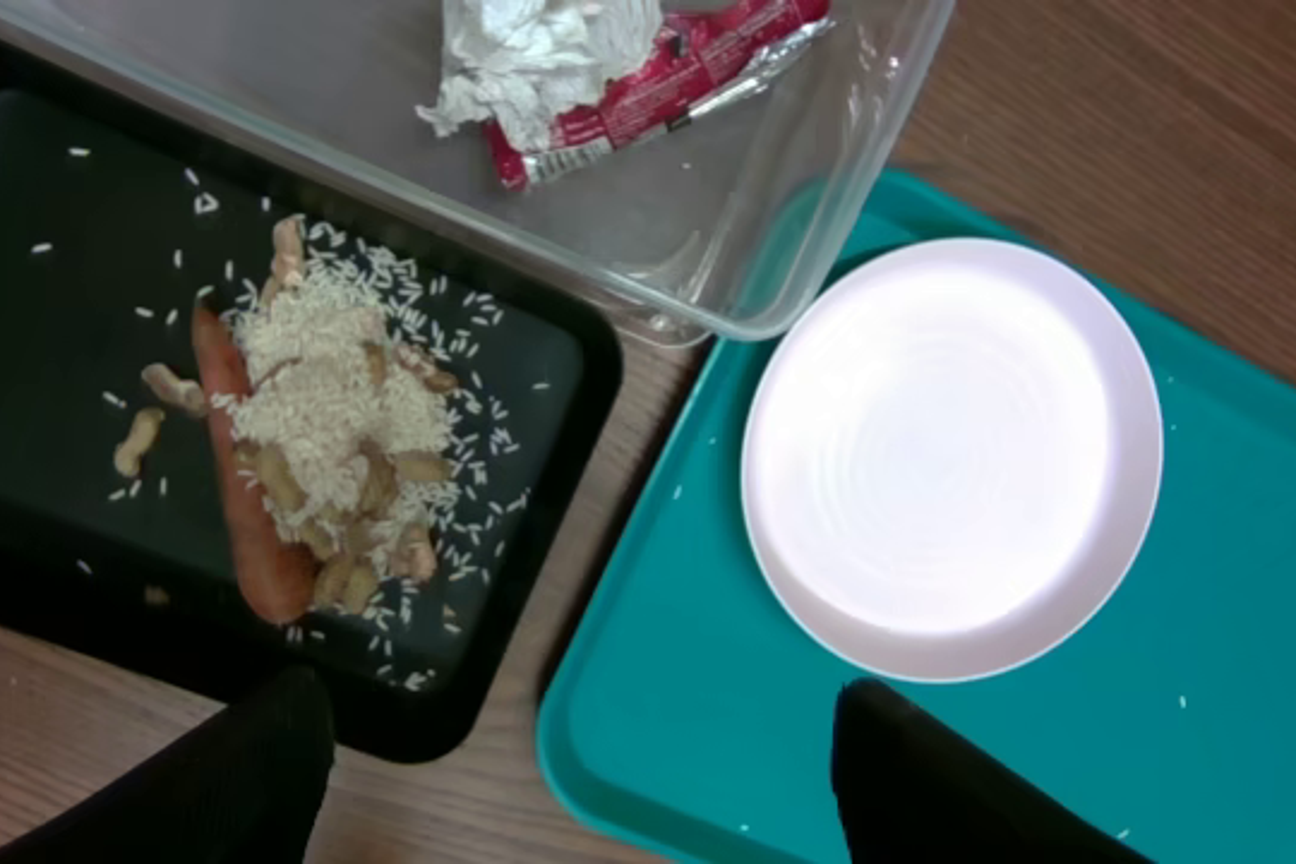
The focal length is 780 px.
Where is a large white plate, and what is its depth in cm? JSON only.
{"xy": [954, 442], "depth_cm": 34.0}
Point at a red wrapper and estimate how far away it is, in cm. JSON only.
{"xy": [709, 39], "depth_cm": 28.9}
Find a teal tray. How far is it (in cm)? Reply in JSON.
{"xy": [687, 711], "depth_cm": 34.4}
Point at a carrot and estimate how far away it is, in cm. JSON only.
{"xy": [277, 567], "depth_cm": 29.3}
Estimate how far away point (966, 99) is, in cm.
33.0
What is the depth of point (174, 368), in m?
0.303
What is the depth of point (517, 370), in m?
0.318
